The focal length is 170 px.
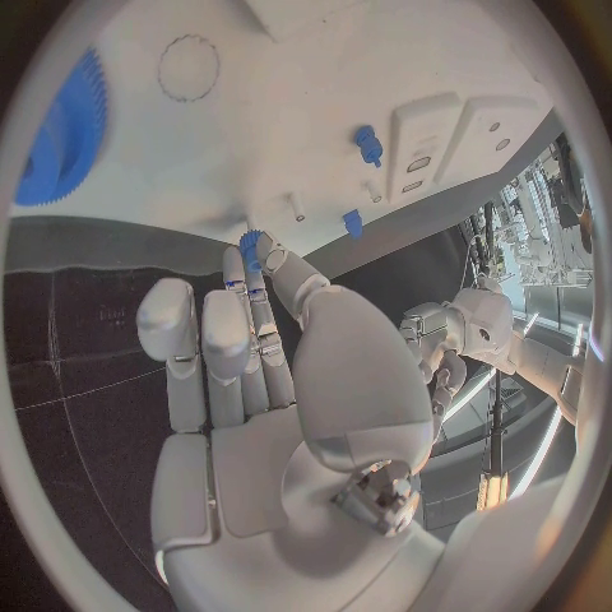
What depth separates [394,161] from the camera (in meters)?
0.107

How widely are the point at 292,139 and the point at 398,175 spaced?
0.340 ft

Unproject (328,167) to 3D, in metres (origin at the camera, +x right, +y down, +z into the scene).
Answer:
(0.020, -0.081, 0.110)

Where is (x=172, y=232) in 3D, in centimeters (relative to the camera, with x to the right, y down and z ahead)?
(-10.2, -4.6, 11.0)

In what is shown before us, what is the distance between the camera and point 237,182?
95mm

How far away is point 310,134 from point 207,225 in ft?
0.306

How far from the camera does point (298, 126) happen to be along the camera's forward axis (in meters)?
0.073

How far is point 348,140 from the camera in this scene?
9.0 cm

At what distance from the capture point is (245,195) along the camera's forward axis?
0.109 meters

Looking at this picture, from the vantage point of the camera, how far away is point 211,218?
11.5 centimetres

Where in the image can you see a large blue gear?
[58,129]

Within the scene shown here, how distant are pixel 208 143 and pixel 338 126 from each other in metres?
0.072

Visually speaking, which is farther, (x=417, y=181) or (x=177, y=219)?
(x=417, y=181)

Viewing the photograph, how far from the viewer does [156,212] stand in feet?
0.266

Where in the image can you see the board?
[320,78]

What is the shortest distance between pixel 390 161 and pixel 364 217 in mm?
102

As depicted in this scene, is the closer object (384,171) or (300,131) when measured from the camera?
(300,131)

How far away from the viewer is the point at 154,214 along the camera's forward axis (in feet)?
0.270

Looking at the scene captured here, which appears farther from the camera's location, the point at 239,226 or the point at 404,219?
the point at 404,219
